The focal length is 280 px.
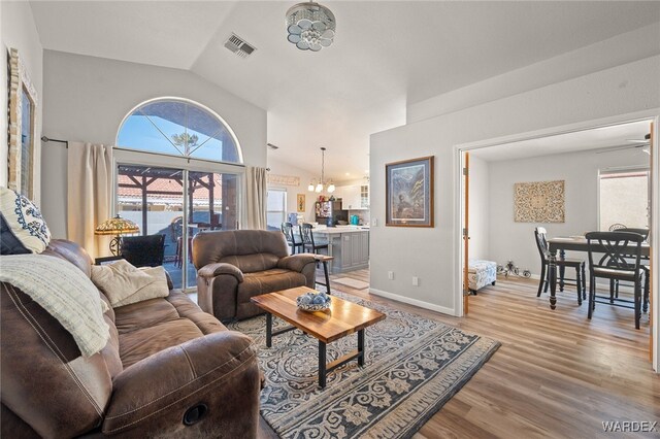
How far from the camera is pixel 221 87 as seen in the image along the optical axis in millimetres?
4613

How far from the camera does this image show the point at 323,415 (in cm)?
166

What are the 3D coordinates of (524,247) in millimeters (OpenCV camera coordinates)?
(3779, 551, 5387)

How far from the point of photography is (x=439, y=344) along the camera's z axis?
8.36 ft

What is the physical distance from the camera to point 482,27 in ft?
8.84

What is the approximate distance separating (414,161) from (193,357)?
3.38 metres

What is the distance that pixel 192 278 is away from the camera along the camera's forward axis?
14.7 feet

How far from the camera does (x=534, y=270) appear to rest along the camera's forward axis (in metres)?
5.25

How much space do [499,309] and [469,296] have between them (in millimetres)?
623

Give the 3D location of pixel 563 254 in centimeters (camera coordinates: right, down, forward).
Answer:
(323, 48, 383)

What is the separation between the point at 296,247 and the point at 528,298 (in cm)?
433

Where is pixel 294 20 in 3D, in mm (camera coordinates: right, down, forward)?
(-282, -1584, 2199)

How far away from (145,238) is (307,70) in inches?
119

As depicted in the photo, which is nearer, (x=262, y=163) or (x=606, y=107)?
(x=606, y=107)

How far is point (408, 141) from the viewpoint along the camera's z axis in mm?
3791

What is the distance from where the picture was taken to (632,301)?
12.0 ft

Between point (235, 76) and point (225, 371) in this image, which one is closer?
point (225, 371)

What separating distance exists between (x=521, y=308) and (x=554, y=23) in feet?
10.3

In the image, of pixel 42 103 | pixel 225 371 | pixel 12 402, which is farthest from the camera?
pixel 42 103

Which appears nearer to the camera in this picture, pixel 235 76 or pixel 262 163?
pixel 235 76

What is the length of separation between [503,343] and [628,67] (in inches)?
101

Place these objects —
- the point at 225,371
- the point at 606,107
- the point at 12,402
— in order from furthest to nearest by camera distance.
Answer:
the point at 606,107 → the point at 225,371 → the point at 12,402

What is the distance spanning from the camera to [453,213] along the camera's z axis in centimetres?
332
